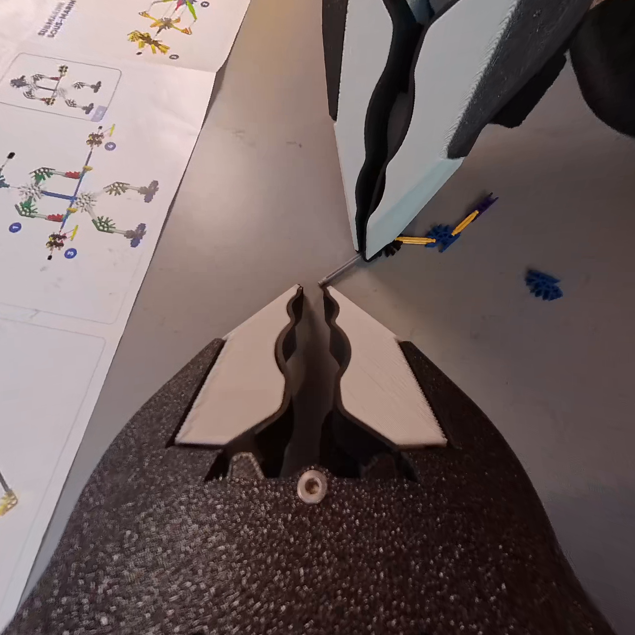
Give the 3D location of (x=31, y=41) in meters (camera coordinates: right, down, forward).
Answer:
(-0.206, -0.198, 0.192)

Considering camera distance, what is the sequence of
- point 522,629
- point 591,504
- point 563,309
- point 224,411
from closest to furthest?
1. point 522,629
2. point 224,411
3. point 591,504
4. point 563,309

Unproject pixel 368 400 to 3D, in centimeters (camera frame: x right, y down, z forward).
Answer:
(1.4, 2.3, 7.4)

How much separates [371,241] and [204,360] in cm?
10.3

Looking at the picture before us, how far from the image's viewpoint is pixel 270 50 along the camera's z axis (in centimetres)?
20.1

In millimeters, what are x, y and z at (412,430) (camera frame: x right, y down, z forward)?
(24, 28, 67)

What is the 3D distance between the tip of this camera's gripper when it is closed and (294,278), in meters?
0.02

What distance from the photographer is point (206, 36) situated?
0.20 m

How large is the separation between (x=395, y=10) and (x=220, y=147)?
12.5 centimetres

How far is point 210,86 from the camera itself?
0.19 meters

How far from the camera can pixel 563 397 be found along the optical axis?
14.6cm

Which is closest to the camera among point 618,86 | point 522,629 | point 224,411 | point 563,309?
point 522,629

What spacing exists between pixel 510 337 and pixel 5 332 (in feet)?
0.92

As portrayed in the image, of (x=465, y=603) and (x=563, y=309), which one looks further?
(x=563, y=309)

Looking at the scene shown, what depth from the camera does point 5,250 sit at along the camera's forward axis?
0.504 ft

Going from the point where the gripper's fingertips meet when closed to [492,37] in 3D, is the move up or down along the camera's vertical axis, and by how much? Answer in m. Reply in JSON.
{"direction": "up", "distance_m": 0.068}

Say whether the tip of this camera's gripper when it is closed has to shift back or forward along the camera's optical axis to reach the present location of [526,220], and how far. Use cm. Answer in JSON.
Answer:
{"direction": "forward", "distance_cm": 2.1}

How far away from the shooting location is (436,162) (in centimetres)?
10.3

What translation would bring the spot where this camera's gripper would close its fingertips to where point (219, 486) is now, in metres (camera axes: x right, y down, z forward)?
(-0.019, 0.047, -0.101)

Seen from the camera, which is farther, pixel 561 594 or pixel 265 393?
pixel 265 393

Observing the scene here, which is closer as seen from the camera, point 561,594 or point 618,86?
point 561,594

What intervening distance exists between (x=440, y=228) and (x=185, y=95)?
19.7 centimetres

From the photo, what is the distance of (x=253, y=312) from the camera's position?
0.15 meters

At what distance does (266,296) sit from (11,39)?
26.9 cm

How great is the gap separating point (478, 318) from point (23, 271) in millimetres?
262

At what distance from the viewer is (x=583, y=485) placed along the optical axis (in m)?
0.14

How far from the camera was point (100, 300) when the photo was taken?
0.15 metres
